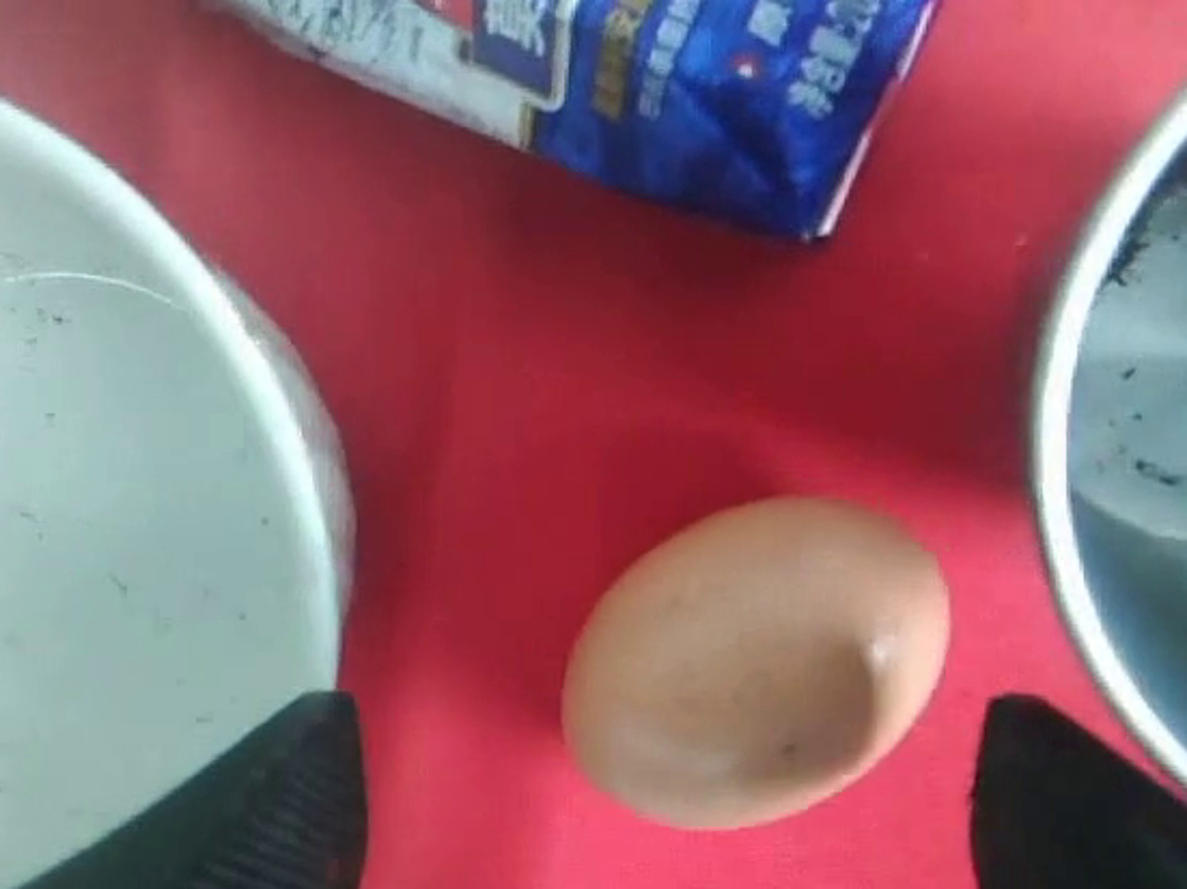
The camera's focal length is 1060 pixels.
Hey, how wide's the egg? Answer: Probably around 58 mm.
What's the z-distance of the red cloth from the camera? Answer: Roughly 165 mm.
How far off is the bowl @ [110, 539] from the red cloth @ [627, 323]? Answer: My estimate is 97 mm.
